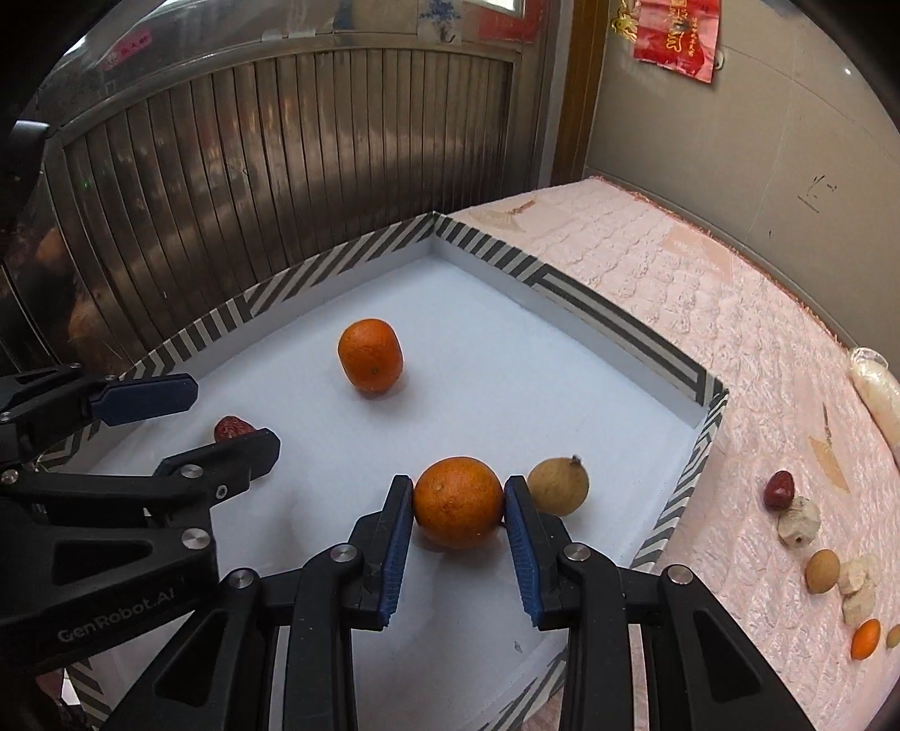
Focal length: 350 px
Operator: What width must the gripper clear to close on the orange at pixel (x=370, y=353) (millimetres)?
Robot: 27 mm
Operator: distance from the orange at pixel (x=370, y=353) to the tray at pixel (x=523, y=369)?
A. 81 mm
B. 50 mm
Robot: A
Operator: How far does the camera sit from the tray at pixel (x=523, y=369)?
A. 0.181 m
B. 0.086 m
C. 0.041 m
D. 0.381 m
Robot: A
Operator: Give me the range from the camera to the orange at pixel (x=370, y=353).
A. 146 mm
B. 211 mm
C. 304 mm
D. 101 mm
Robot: A
